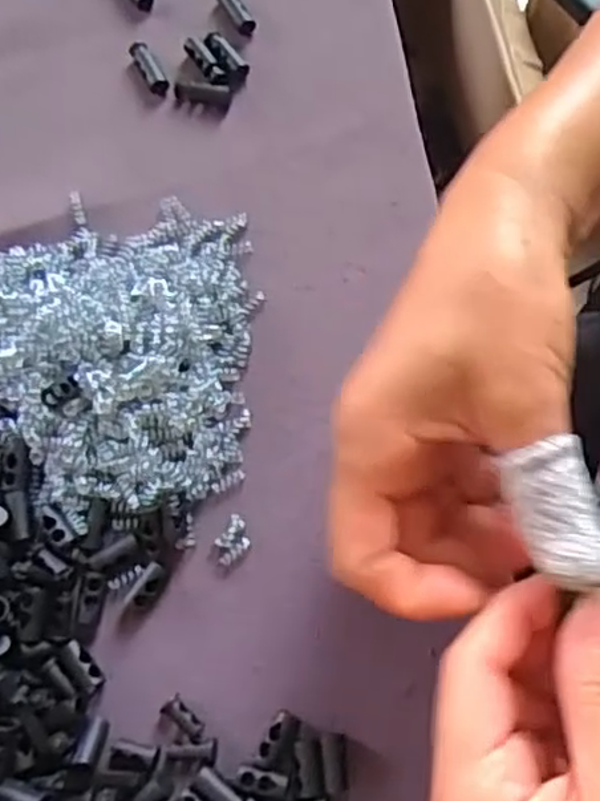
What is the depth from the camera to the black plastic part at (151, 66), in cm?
37.0
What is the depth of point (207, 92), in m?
0.366
